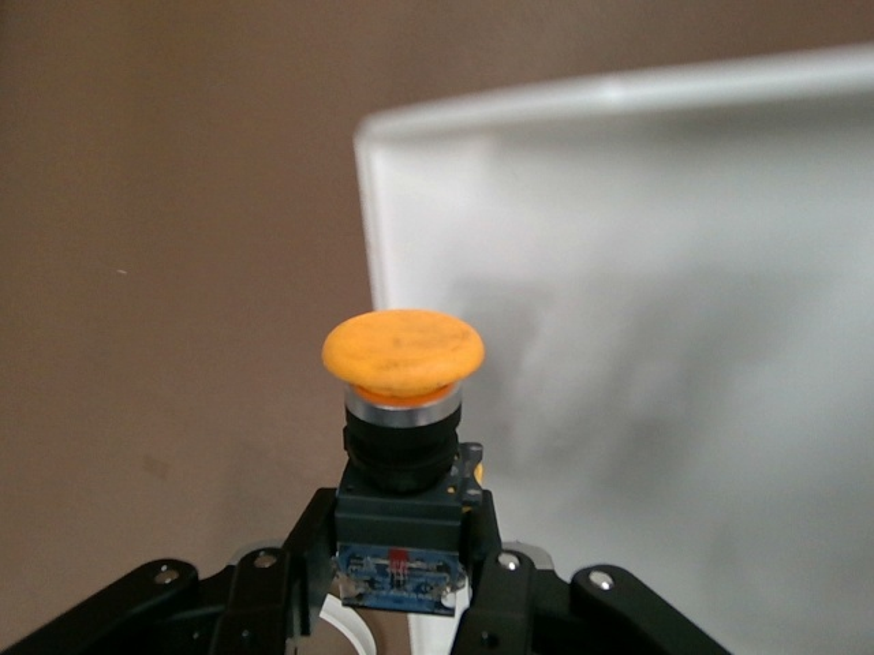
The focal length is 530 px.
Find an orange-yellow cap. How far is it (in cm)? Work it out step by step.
Location: (399, 355)
Edge pixels: (322, 357), (482, 357)
Size in the image = 482 - 322 = 160 px
True size ≈ 3.8 cm
Distance = focal length × true size / size in the image = 530 × 3.8 / 160 = 12.6 cm
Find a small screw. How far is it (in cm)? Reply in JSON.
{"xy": [598, 579], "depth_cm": 10.7}
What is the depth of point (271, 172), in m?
0.424
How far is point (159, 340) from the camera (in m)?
0.507
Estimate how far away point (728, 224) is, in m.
0.183
